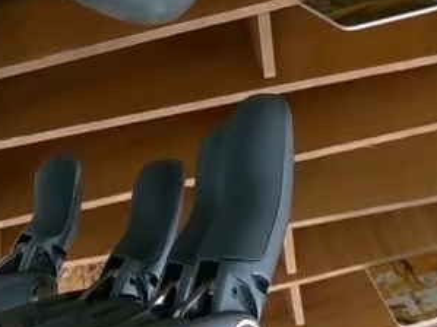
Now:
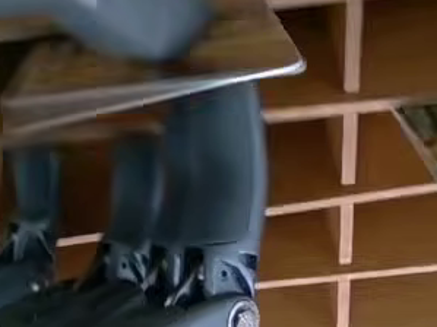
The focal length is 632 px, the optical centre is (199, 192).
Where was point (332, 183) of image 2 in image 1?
[256, 76]
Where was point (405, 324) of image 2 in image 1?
[339, 203]
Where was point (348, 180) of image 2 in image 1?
[270, 73]
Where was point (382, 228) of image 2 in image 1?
[304, 111]
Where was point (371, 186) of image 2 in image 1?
[290, 77]
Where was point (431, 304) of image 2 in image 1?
[360, 184]
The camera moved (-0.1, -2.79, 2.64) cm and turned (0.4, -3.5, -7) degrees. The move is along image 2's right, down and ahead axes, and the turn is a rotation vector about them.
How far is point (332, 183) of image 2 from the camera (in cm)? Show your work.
Same point in image 1: (256, 76)
Lens distortion: small
Corrected for the turn = (256, 76) rotated by (-0.4, 3.5, 7) degrees = (309, 90)
Disparity in y = 90 - 183 = -93 px
Pixels from centre = 90 - 192 = -102 px
Depth = (focal length * move down - pixels from centre * move ahead) / disparity = (632 * (-2.79) - (-102) * 2.64) / (-93) = (-1763.28 - (-269.28)) / (-93) = -1494 / (-93) = 16.1 cm
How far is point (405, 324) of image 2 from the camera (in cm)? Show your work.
Same point in image 1: (339, 203)
Lens distortion: small
Corrected for the turn = (339, 203) rotated by (-0.4, 3.5, 7) degrees = (377, 227)
Disparity in y = 227 - 324 = -97 px
Pixels from centre = 227 - 192 = 35 px
Depth = (focal length * move down - pixels from centre * move ahead) / disparity = (632 * (-2.79) - 35 * 2.64) / (-97) = (-1763.28 - 92.4) / (-97) = -1855.68 / (-97) = 19.1 cm
